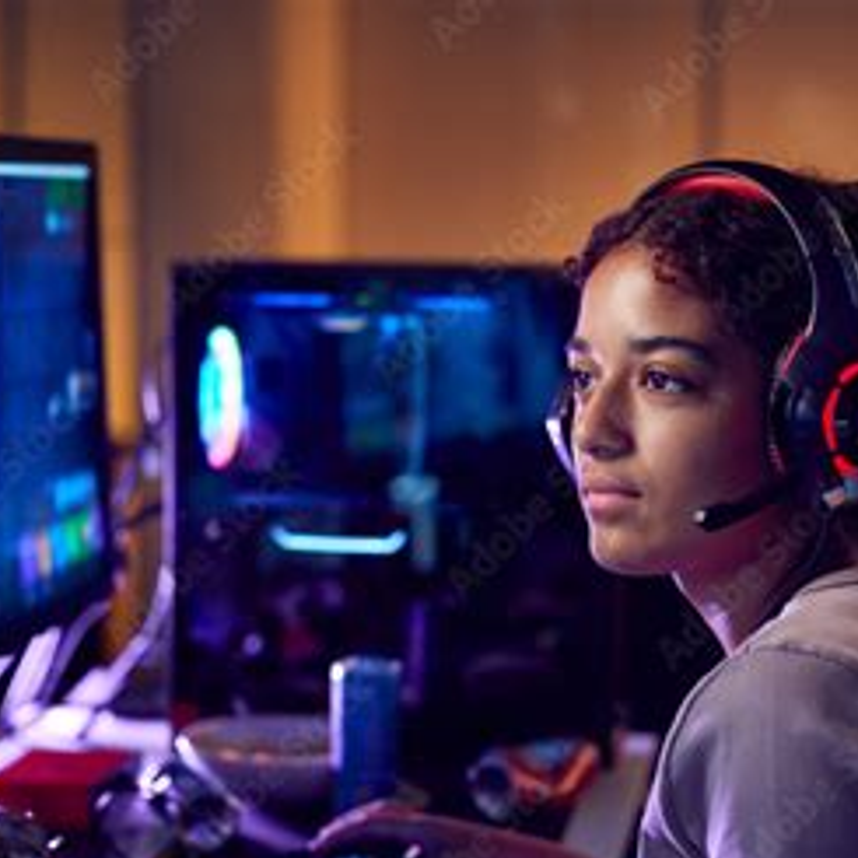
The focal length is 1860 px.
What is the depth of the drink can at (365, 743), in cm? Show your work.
Endpoints: (365, 655), (365, 803)
Physical span ~ 13.9 cm
Span in the image = 803 - 655 = 148 px
Distance from the camera = focal length * physical span / span in the image = 1860 * 13.9 / 148 = 174.7 cm
